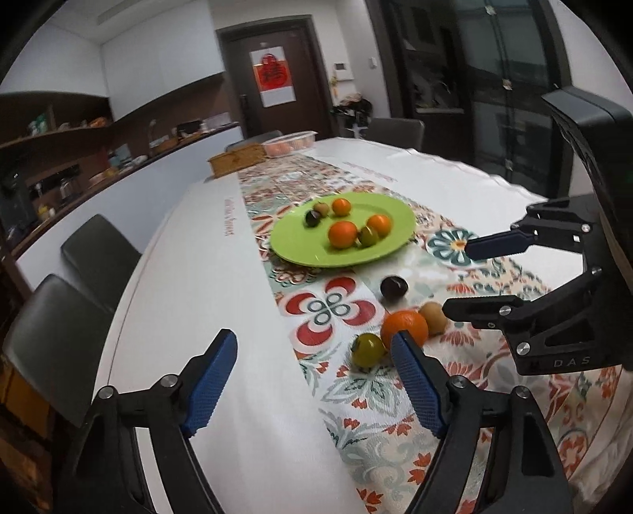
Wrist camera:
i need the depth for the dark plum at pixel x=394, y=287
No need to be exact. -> 9 inches
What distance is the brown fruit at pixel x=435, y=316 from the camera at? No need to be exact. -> 7 inches
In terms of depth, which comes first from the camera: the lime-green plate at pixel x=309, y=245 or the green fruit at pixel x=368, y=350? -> the green fruit
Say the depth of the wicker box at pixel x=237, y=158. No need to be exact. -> 39 inches
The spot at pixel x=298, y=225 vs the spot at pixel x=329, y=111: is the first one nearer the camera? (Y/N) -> Y
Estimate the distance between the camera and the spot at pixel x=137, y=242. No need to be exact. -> 47 inches
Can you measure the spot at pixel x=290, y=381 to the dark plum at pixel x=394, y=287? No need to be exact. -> 5 inches
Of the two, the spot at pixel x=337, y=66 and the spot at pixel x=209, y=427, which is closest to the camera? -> the spot at pixel x=209, y=427
